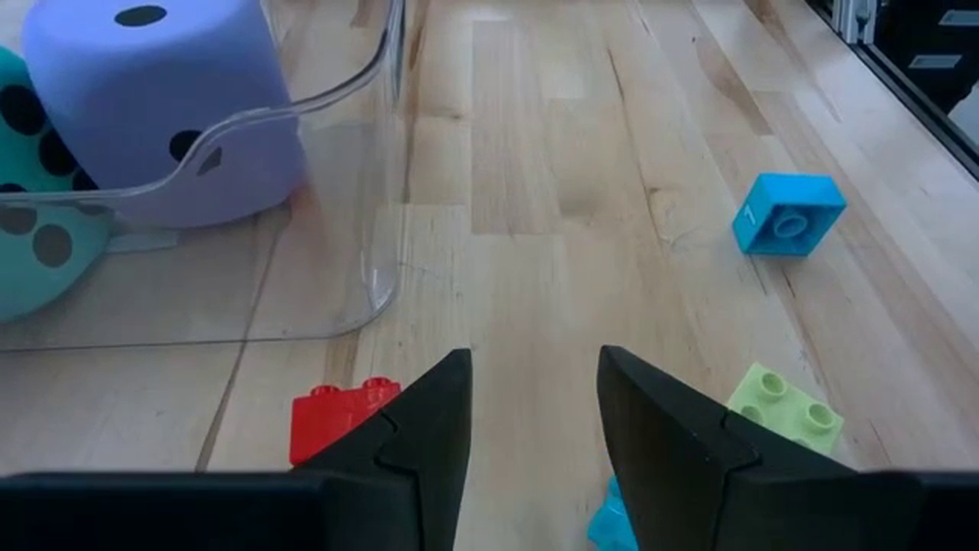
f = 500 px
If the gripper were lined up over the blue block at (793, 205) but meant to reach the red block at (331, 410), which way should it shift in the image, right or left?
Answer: left
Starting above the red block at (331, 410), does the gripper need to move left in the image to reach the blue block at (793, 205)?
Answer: no
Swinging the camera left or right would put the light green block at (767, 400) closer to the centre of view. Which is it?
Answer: right
